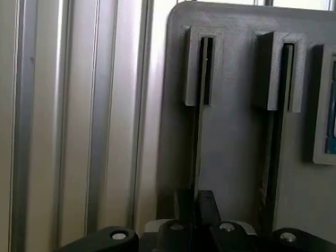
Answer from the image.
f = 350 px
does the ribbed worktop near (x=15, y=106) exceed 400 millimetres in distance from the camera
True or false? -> false
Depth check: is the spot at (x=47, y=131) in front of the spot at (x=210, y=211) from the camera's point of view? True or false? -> false
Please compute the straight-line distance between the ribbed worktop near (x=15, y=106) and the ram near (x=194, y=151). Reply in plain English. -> The vector from the ribbed worktop near (x=15, y=106) to the ram near (x=194, y=151) has a length of 94 millimetres.
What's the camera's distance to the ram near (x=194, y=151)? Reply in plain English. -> The scene depth at the ram near (x=194, y=151) is 171 millimetres.
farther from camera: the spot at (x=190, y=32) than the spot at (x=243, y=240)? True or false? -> true
